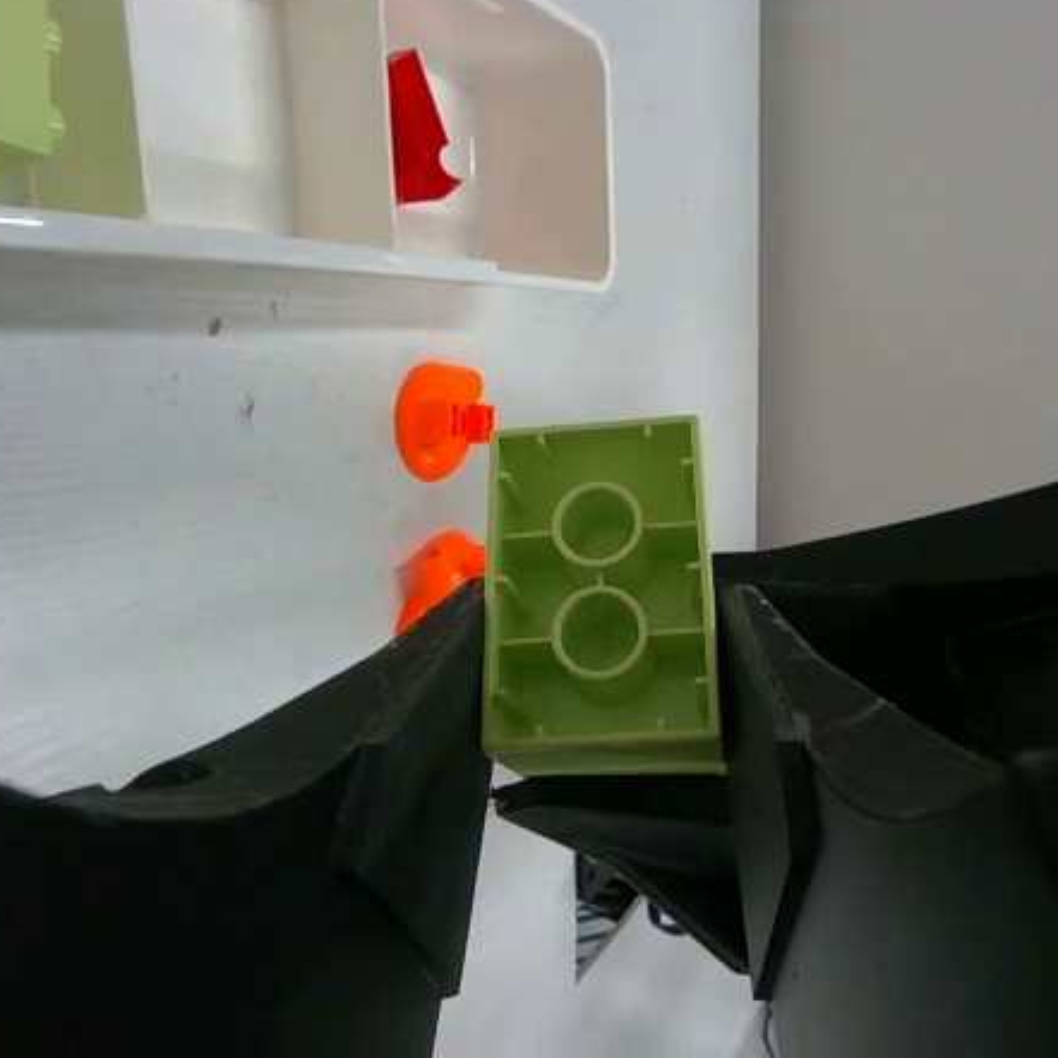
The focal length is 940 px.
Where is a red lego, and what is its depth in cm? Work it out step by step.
Pixel: (418, 125)
Opposite edges: (420, 55), (429, 201)
Apparent size = sqrt((429 - 420)**2 + (201 - 55)**2) = 146 px
Physical size ~ 4.8 cm
Depth = focal length * physical size / apparent size = 940 * 4.8 / 146 = 30.9 cm
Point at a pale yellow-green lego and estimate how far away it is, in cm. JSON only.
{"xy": [600, 591], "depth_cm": 13.0}
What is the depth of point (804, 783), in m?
0.07
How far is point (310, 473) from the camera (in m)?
0.31
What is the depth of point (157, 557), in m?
0.26
